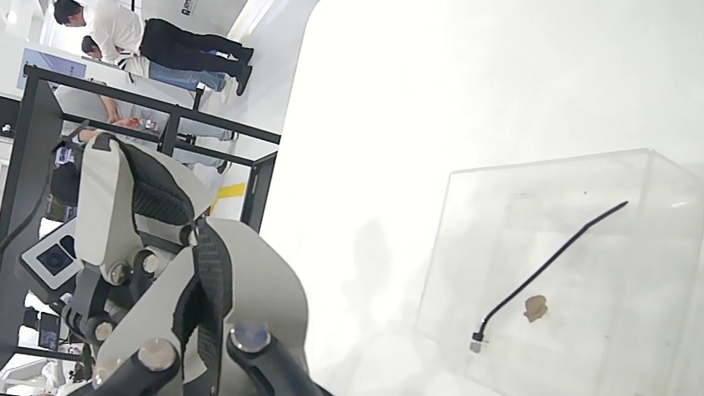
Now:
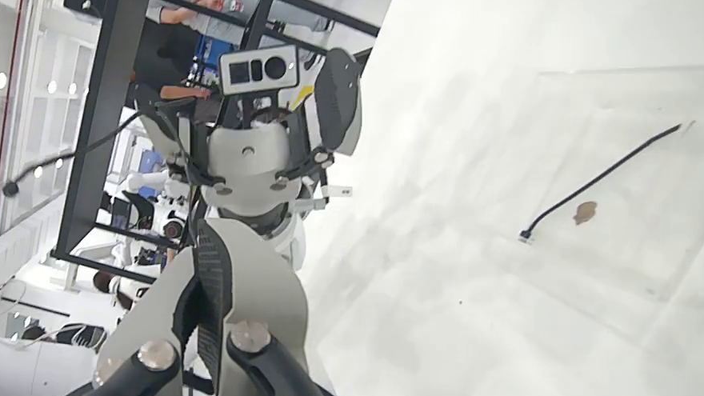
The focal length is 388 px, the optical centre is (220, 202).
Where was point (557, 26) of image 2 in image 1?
[453, 119]
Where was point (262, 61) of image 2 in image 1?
moved
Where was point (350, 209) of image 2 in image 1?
hidden
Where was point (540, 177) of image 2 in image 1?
[476, 270]
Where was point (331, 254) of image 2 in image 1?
hidden
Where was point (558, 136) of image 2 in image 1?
[483, 226]
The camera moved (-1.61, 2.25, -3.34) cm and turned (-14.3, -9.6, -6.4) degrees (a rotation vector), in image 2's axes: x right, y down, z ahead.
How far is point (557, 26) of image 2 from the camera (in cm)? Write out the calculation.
In image 1: (453, 119)
Lens distortion: too large to triangulate
Depth by eye: about 25.0 cm
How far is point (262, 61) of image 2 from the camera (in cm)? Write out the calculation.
In image 1: it moved, so can't triangulate
Depth by eye: about 32.4 cm
